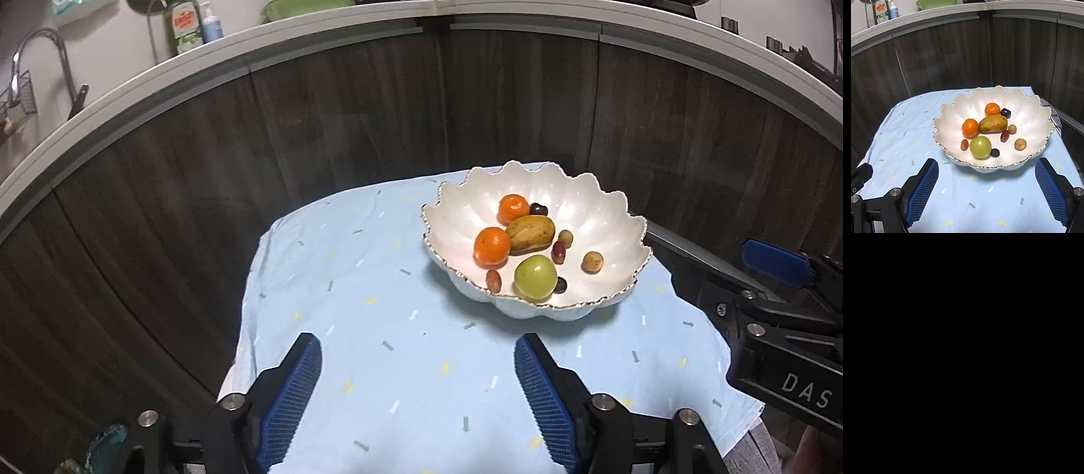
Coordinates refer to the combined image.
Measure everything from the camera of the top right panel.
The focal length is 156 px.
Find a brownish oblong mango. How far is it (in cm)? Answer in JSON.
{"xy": [993, 124], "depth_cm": 38.1}
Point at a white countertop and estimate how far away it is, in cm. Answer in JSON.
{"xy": [1035, 5], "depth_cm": 38.3}
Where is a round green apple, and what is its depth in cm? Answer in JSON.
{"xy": [980, 146], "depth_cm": 31.6}
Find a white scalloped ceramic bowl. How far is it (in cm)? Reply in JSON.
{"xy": [1037, 118], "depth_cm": 38.4}
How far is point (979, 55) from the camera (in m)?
0.726
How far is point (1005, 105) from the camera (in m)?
0.459
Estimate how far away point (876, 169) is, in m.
0.318
